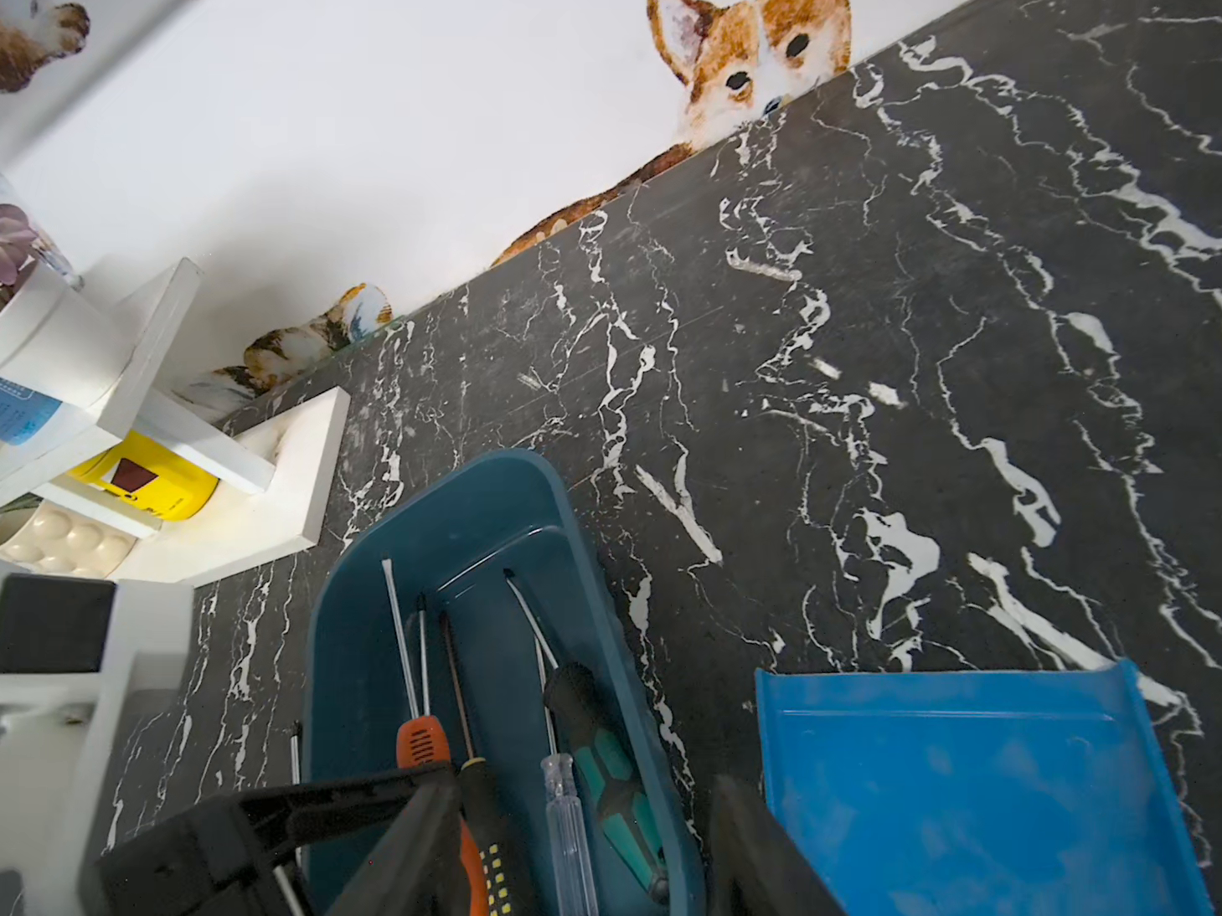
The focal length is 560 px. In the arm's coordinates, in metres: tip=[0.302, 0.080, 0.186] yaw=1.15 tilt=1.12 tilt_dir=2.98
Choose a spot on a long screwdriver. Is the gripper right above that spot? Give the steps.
Long screwdriver: pixel (422, 741)
Spot straight below the gripper: (788, 863)
Gap right in the image ~ -0.143 m
Gap up in the image ~ 0.042 m
Image right, in the arm's axes = (cos(yaw), sin(yaw)) = (cos(1.15), sin(1.15)) = (0.408, 0.913)
Image up, in the arm's axes = (-sin(yaw), cos(yaw)) = (-0.913, 0.408)
Move = gap right * image right + gap up * image up = -0.143 * (0.408, 0.913) + 0.042 * (-0.913, 0.408) = (-0.097, -0.113) m
Goal = tip + move = (0.302, 0.080) + (-0.097, -0.113) = (0.205, -0.033) m
Length of the move = sqrt((-0.097)**2 + (-0.113)**2) = 0.149 m
Lined up (within 0.02 m)? 0.149 >= 0.02, so no
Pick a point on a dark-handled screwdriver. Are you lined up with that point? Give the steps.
Dark-handled screwdriver: pixel (618, 796)
Spot straight below the gripper: (788, 863)
Gap right in the image ~ -0.059 m
Gap up in the image ~ 0.021 m
Image right, in the arm's axes = (cos(yaw), sin(yaw)) = (cos(1.15), sin(1.15)) = (0.408, 0.913)
Image up, in the arm's axes = (-sin(yaw), cos(yaw)) = (-0.913, 0.408)
Move = gap right * image right + gap up * image up = -0.059 * (0.408, 0.913) + 0.021 * (-0.913, 0.408) = (-0.043, -0.045) m
Goal = tip + move = (0.302, 0.080) + (-0.043, -0.045) = (0.259, 0.035) m
Length of the move = sqrt((-0.043)**2 + (-0.045)**2) = 0.062 m
Lined up (within 0.02 m)? 0.062 >= 0.02, so no
